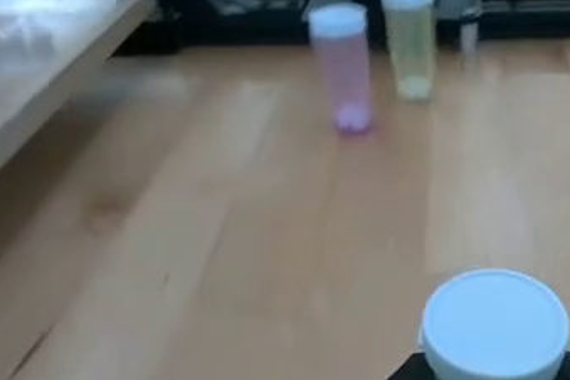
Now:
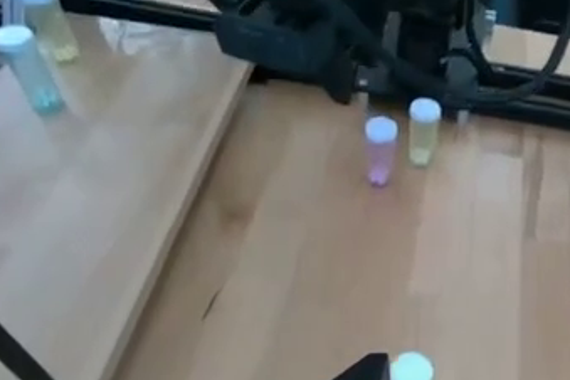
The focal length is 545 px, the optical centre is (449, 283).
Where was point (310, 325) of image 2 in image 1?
[235, 358]
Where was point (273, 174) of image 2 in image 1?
[181, 143]
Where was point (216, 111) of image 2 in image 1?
[71, 52]
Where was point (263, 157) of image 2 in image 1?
[167, 126]
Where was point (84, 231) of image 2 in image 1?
out of view
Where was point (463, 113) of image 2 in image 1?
[468, 31]
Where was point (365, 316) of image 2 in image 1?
[349, 325]
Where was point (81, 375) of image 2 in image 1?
out of view
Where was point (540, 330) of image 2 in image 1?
out of view
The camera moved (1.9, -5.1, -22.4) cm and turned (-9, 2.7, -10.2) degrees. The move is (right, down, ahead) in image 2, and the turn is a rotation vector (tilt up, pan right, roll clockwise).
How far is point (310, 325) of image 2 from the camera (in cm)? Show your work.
Match in image 1: (235, 358)
Lens distortion: small
With the camera's turn undone = (235, 358) rotated by (9, -2.7, 10.2) degrees = (203, 231)
Parallax in x = 203 − 310 = -107 px
Pixels from centre = 203 − 449 = -246 px
Depth = (focal length × move right − pixels from centre × move ahead) ÷ parallax = (545 × 1.9 − (-246) × (-22.4)) ÷ (-107) = (1035.5 − 5510.4) ÷ (-107) = -4474.9 ÷ (-107) = 41.8 cm
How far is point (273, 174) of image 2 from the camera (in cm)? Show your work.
Match in image 1: (181, 143)
Lens distortion: small
With the camera's turn undone = (181, 143) rotated by (9, -2.7, 10.2) degrees = (170, -10)
Parallax in y = -10 − 174 = -184 px
Pixels from centre = -10 − 283 = -293 px
Depth = (focal length × move down − pixels from centre × move ahead) ÷ parallax = (545 × (-5.1) − (-293) × (-22.4)) ÷ (-184) = (-2779.5 − 6563.2) ÷ (-184) = -9342.7 ÷ (-184) = 50.8 cm
